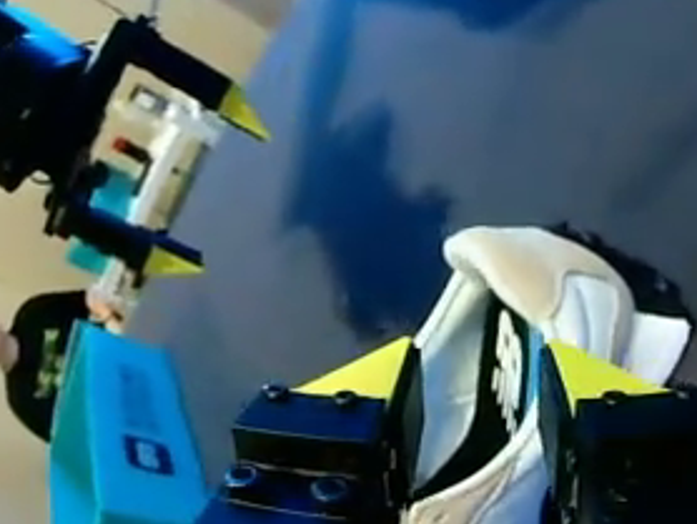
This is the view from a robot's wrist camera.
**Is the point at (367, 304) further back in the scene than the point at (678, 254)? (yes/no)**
Yes.

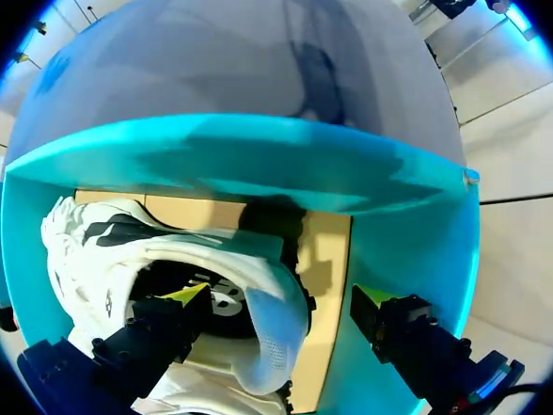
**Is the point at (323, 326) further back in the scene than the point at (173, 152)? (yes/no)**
Yes.

